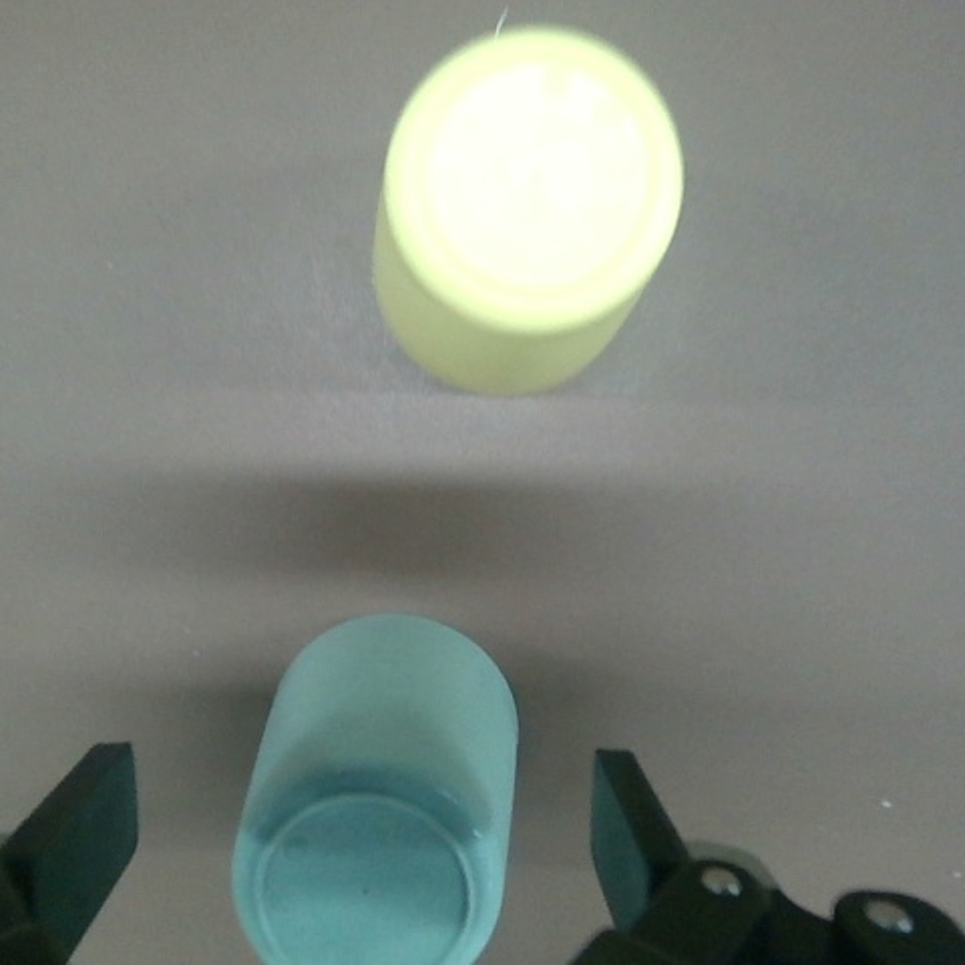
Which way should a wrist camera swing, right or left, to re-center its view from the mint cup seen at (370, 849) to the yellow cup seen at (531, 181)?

Right.

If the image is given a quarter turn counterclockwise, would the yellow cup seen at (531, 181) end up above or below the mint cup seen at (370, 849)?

Above.

